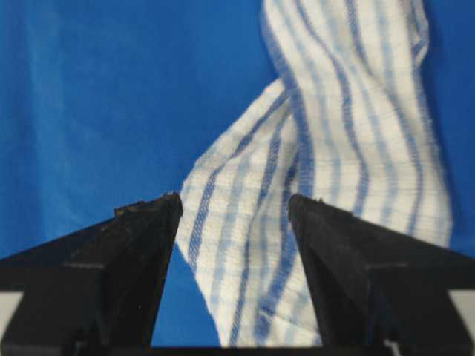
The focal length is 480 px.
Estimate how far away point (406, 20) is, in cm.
22.9
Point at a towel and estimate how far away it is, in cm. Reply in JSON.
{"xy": [326, 148], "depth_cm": 23.2}
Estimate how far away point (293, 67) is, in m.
0.23
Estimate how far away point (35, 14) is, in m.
0.26
